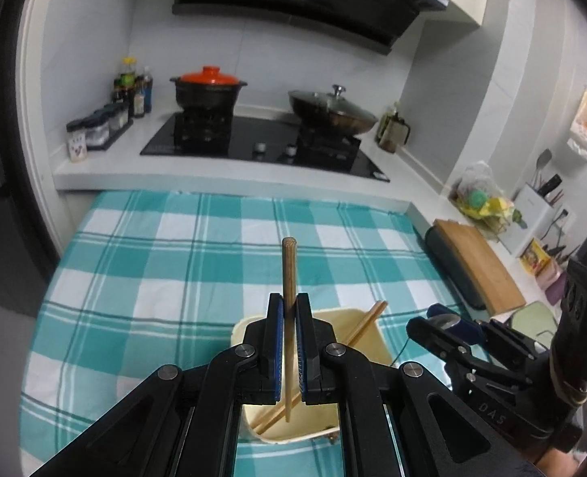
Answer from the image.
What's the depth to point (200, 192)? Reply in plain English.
Looks like 54.9 centimeters.

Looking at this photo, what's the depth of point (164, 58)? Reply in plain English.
Depth: 70.5 centimeters.

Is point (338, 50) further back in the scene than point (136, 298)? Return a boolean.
True

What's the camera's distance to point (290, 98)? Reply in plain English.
Somewhere near 72.8 centimeters.

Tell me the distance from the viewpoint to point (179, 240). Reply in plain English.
Its depth is about 44.0 centimeters.

